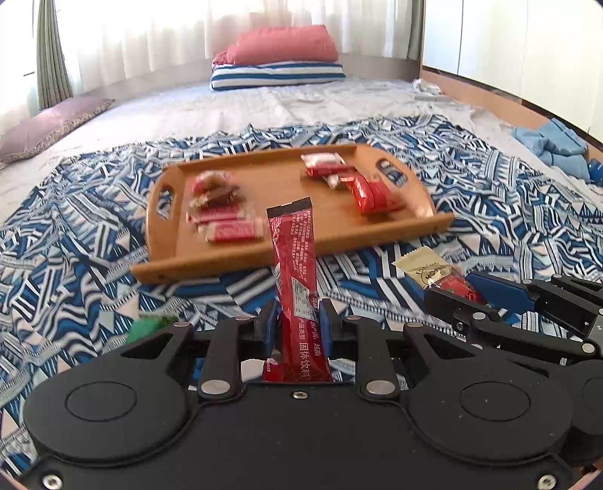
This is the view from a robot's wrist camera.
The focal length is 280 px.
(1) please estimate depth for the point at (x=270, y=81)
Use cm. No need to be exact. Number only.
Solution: 113
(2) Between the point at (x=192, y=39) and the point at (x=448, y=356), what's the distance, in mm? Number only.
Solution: 1743
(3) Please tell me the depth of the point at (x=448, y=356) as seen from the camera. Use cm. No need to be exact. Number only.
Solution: 8
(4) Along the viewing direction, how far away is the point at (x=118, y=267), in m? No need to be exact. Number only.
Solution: 0.27
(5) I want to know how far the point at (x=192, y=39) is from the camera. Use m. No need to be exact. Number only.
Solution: 1.21
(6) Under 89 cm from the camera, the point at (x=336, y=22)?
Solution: no
